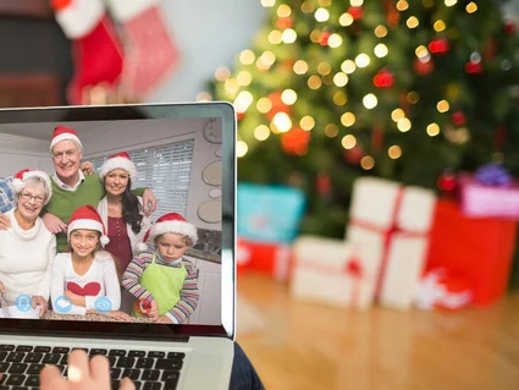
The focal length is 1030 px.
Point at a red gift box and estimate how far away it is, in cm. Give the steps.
Pixel: (473, 251)
Edge pixels: (435, 207), (506, 290)
Size in the image = √((506 − 435)² + (290 − 207)²) = 109 px
Physical size ≈ 30.3 cm
Depth = focal length × physical size ÷ size in the image = 1030 × 30.3 ÷ 109 = 286.3 cm
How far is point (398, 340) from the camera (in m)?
2.563
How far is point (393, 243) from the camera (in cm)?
282.9
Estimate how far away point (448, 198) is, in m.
3.039
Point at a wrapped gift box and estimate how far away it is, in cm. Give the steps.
Pixel: (391, 236)
Edge pixels: (382, 179), (402, 309)
Size in the image = √((402 − 382)² + (309 − 179)²) = 132 px
Physical size ≈ 36.2 cm
Depth = focal length × physical size ÷ size in the image = 1030 × 36.2 ÷ 132 = 282.5 cm
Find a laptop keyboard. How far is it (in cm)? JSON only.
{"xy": [34, 358], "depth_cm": 120.0}
